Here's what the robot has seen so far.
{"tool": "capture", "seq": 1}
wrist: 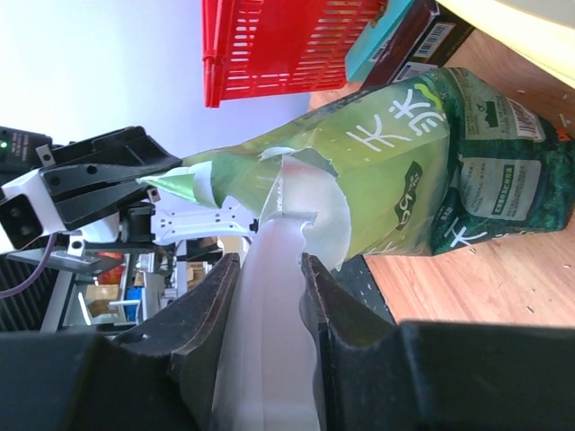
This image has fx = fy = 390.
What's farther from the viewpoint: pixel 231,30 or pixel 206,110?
pixel 206,110
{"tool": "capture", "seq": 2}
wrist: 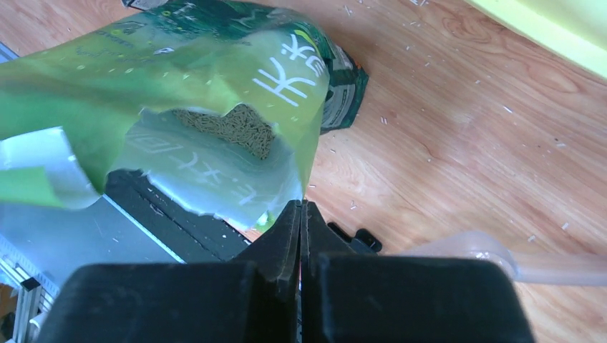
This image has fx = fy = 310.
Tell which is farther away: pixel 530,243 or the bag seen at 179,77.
pixel 530,243
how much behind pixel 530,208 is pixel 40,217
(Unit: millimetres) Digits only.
352
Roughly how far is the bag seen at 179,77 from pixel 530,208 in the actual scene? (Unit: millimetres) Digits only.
336
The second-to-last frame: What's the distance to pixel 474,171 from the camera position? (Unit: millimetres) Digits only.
280
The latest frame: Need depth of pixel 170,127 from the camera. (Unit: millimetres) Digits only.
152
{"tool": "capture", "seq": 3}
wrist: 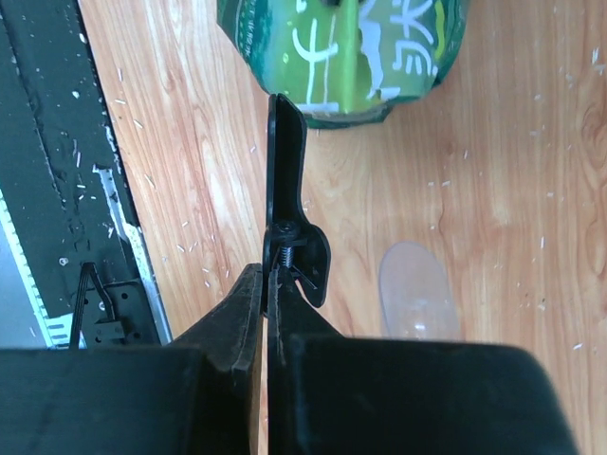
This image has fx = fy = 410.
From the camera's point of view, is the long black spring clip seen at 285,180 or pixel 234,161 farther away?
pixel 234,161
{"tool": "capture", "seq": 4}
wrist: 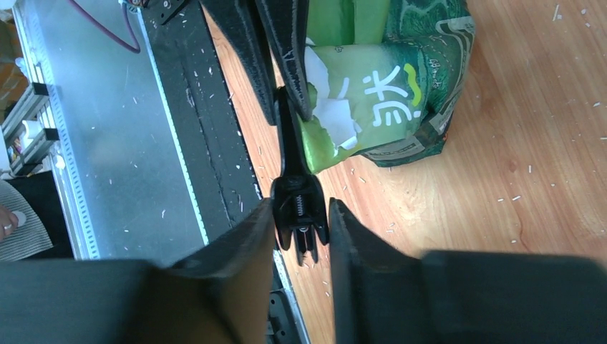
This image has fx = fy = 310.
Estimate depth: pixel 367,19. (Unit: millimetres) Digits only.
185
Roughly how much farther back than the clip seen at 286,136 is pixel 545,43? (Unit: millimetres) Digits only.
94
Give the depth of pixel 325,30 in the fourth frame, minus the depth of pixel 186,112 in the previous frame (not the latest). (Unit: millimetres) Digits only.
-134
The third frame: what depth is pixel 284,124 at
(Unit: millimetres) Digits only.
130
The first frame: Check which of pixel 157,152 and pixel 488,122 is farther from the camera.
pixel 157,152
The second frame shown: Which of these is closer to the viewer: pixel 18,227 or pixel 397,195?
pixel 397,195
